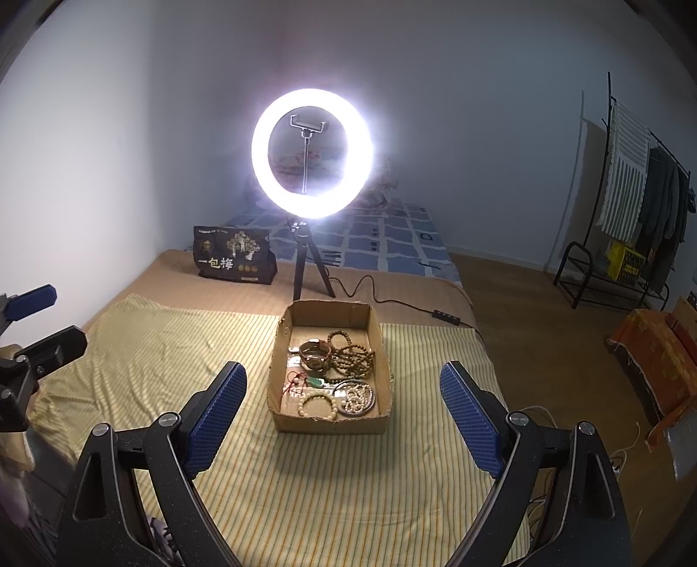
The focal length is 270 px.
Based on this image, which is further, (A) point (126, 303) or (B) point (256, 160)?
(A) point (126, 303)

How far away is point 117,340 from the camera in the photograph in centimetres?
43.6

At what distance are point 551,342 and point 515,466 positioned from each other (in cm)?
139.8

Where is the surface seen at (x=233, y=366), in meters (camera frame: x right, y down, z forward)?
(-0.046, 0.032, 0.103)

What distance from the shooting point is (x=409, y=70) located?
1222mm

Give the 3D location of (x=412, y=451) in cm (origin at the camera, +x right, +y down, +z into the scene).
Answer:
(10.1, 23.2, 32.8)

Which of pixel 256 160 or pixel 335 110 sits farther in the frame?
pixel 256 160

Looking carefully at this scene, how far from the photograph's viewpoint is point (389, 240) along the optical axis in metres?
1.058

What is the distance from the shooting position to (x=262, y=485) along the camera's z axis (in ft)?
0.890

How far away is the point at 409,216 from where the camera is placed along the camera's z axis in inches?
55.63

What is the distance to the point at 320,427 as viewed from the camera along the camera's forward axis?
325 mm

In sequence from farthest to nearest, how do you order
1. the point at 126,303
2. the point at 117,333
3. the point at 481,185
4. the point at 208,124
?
the point at 481,185
the point at 208,124
the point at 126,303
the point at 117,333

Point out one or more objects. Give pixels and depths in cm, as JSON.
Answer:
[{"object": "glossy printed bag", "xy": [233, 257], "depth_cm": 66.2}, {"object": "brown cardboard tray", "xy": [327, 423], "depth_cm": 31.3}, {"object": "wrinkled striped cotton-like cloth", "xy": [151, 348], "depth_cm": 44.5}]

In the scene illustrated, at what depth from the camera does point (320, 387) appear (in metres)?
0.417

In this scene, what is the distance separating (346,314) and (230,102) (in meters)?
1.106

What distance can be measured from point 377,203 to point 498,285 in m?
0.929

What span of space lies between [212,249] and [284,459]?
55.9cm

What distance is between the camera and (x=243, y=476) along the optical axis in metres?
0.278
